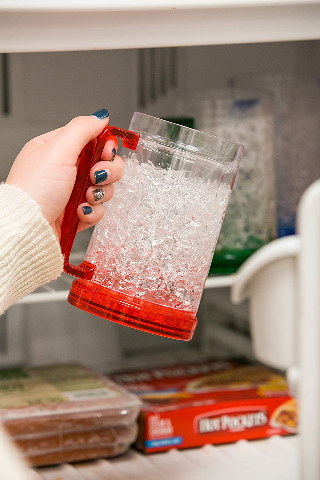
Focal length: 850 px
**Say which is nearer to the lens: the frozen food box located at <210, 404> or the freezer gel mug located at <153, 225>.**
The nearer one is the freezer gel mug.

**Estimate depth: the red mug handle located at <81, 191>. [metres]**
About 0.66 m.

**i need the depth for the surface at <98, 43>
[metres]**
Looks like 0.69 m.

